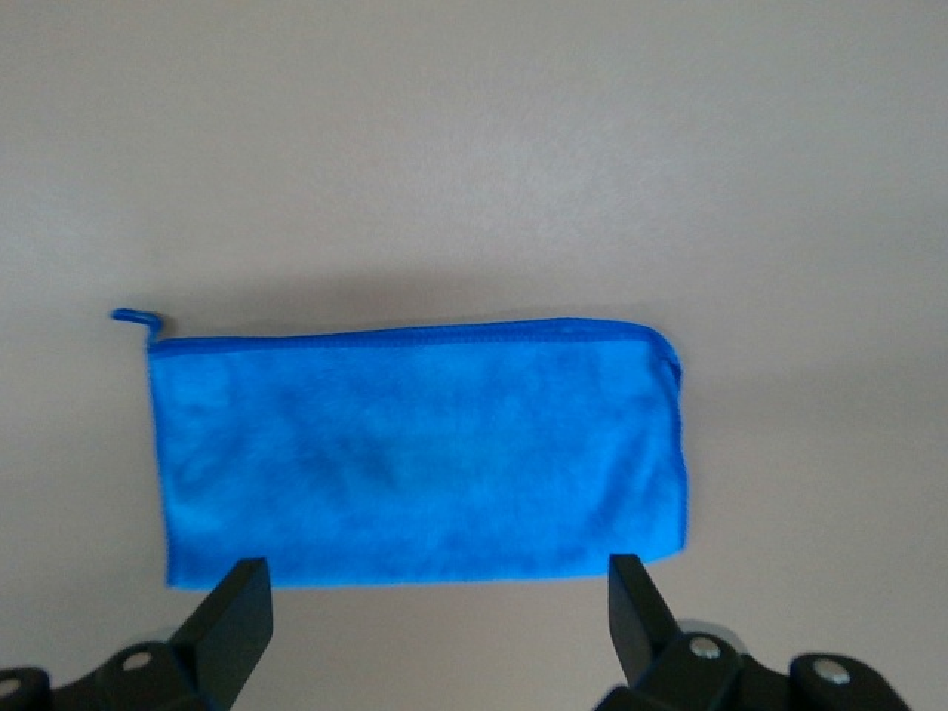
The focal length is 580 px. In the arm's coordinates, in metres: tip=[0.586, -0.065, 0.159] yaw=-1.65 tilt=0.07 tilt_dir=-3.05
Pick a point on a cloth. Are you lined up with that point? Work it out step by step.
Cloth: pixel (489, 451)
Where the gripper would land: (451, 419)
Error right in the image ≈ 0.020 m
Error up in the image ≈ -0.019 m
Image right, in the arm's axes = (cos(yaw), sin(yaw)) = (cos(-1.65), sin(-1.65)) = (-0.079, -0.997)
Image up, in the arm's axes = (-sin(yaw), cos(yaw)) = (0.997, -0.079)
Move = error right × image right + error up × image up = 0.020 × (-0.079, -0.997) + (-0.019) × (0.997, -0.079) = (-0.021, -0.018) m
Goal = tip + move = (0.586, -0.065) + (-0.021, -0.018) = (0.565, -0.083) m
Distance to move = √((-0.021)² + (-0.018)²) = 0.028 m
Lined up (within 0.02 m)? 0.028 ≥ 0.02, so no
